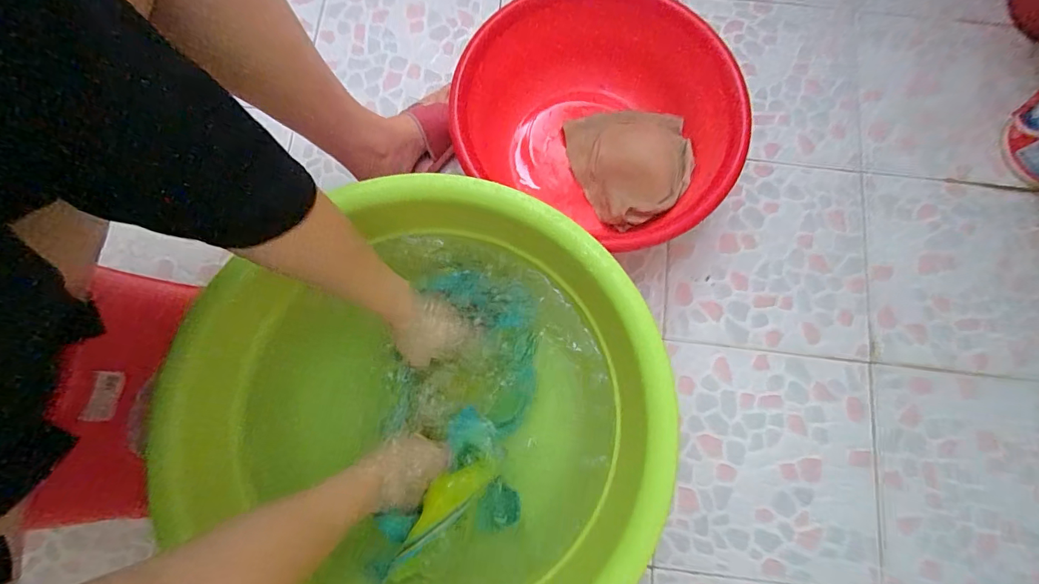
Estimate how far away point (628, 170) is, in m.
0.64
